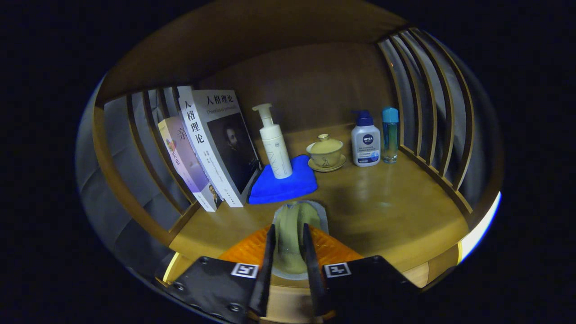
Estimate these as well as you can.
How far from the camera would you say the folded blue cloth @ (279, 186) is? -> approx. 27.1 cm
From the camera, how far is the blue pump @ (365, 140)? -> approx. 26.5 cm
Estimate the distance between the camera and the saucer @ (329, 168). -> approx. 30.3 cm
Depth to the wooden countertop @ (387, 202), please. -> approx. 19.3 cm
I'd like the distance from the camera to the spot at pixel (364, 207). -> approx. 20.1 cm
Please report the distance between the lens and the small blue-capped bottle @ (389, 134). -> approx. 25.0 cm
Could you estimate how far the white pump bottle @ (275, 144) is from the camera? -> approx. 28.3 cm
